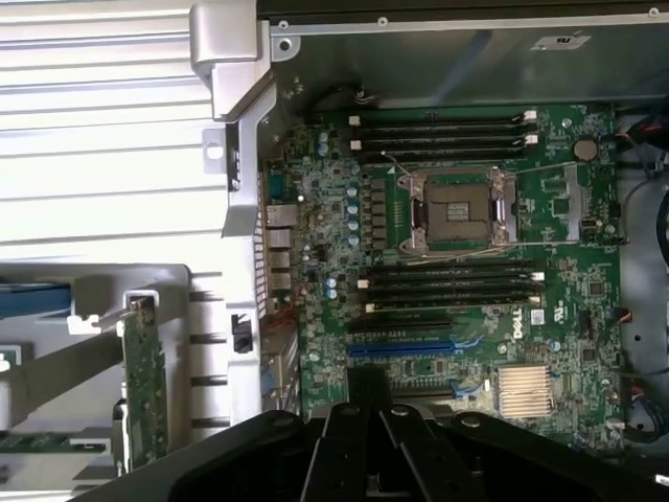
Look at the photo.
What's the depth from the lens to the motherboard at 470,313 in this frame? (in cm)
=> The motherboard at 470,313 sits about 35.7 centimeters away.
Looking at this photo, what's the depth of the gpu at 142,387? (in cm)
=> Its depth is about 31.5 centimeters.
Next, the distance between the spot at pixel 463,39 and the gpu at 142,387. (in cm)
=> Straight line: 32.4 centimeters.
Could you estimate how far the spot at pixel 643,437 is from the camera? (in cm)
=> About 35.8 centimeters from the camera.
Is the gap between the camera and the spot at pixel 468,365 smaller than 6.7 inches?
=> no
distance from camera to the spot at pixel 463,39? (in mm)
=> About 226 millimeters from the camera.
